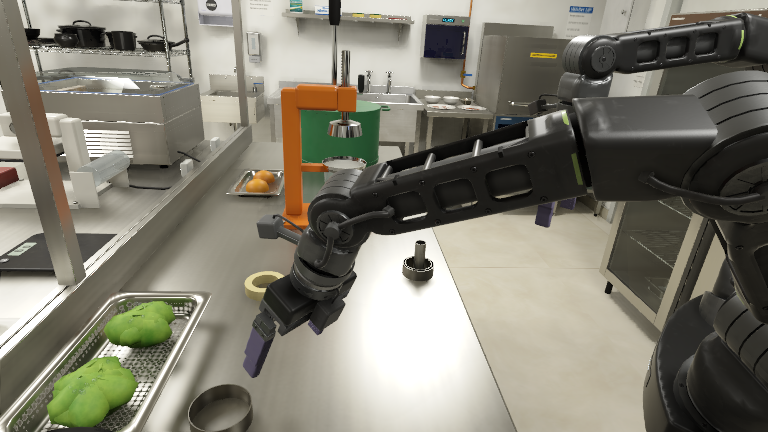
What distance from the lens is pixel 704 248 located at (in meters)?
1.921

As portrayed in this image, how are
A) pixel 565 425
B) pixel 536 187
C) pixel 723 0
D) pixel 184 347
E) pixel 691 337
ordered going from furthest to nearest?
pixel 723 0 → pixel 565 425 → pixel 691 337 → pixel 184 347 → pixel 536 187

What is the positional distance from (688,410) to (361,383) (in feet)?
1.484

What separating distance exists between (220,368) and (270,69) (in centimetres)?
351.2

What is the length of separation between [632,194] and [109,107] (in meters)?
1.608

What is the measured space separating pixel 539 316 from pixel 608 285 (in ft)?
1.871

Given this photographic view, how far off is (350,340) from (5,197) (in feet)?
3.736

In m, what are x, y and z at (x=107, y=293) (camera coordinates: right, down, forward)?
(-0.515, 0.144, 0.804)

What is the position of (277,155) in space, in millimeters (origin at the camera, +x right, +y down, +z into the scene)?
(-445, -253, 1802)

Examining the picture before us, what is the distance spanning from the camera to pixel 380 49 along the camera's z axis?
3.754 metres

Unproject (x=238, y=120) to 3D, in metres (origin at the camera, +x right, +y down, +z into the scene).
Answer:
(-1.195, -0.785, 3.545)

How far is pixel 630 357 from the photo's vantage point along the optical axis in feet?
6.899

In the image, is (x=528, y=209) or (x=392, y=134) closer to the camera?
(x=392, y=134)

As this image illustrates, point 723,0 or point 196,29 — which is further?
point 196,29

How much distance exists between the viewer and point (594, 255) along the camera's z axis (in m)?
3.101

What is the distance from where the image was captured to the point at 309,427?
0.580 metres

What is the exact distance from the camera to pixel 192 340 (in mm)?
727

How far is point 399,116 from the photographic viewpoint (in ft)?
11.092

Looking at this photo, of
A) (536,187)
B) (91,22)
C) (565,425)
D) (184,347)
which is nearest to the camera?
(536,187)

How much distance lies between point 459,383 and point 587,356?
172.3cm

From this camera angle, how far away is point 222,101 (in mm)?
3477

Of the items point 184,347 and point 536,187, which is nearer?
point 536,187

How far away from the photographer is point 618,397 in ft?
6.101
